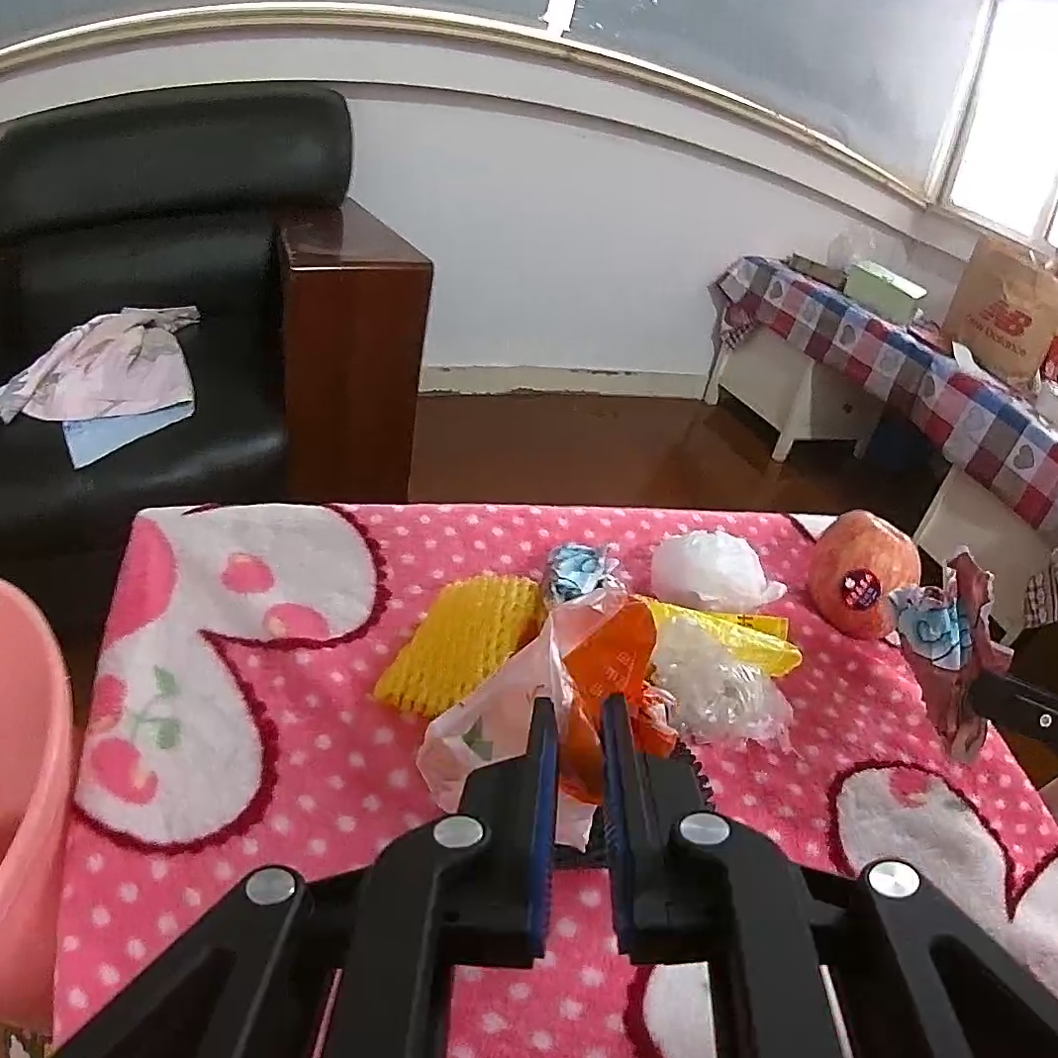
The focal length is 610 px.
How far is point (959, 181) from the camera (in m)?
1.661
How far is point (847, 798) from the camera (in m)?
0.275
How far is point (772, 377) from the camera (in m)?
1.721
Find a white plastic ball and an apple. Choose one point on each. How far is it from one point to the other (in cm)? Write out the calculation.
White plastic ball: at (705, 569), depth ≈ 32.1 cm
Apple: at (863, 579), depth ≈ 34.7 cm
Gap across the image ≈ 10.7 cm
Depth gap = 34.7 - 32.1 = 2.6 cm
Total distance = √(gap across the image² + depth gap²) = √(10.7² + 2.6²) = 11.0 cm
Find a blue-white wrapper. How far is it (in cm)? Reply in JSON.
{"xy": [576, 574], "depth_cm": 29.1}
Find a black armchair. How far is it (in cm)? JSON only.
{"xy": [149, 256], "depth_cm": 78.6}
